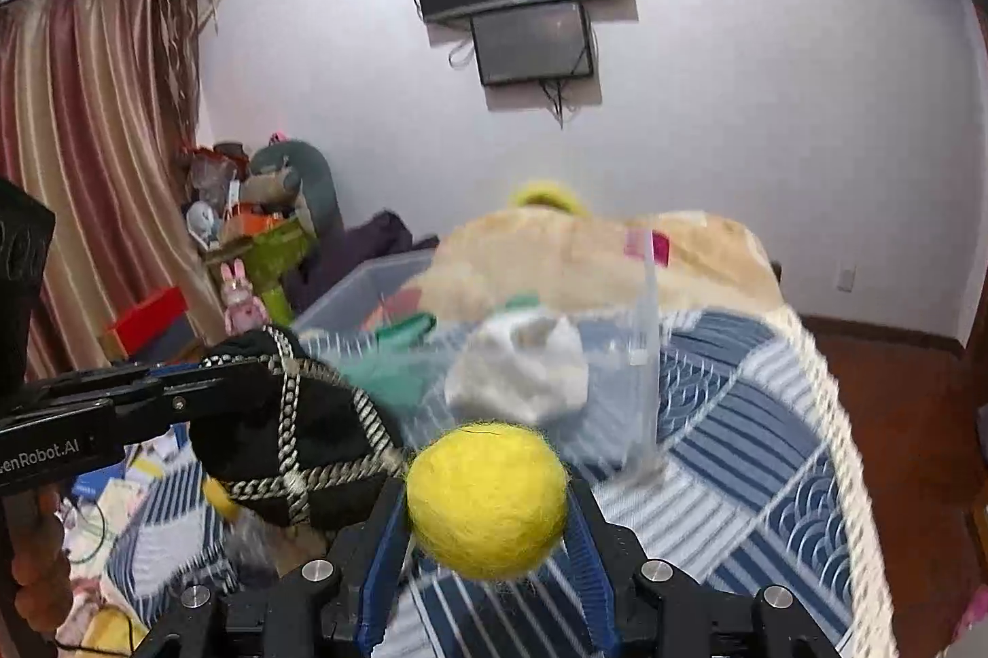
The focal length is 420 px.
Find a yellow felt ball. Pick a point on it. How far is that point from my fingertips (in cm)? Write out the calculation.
Where the fingertips would meet: pixel (484, 505), depth ≈ 12.9 cm
Yellow felt ball: pixel (485, 492), depth ≈ 9.3 cm
Ahead = object depth − fingertip depth = 9.3 − 12.9 = -3.6 cm
Right of the fingertips ≈ 0.0 cm
Down from the fingertips ≈ -1.3 cm
Distance = √(ahead² + right² + down²) = √((-3.6)² + 0.0² + (-1.3)²) = 3.8 cm
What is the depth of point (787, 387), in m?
0.20
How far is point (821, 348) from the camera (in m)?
1.25
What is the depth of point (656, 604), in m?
0.06
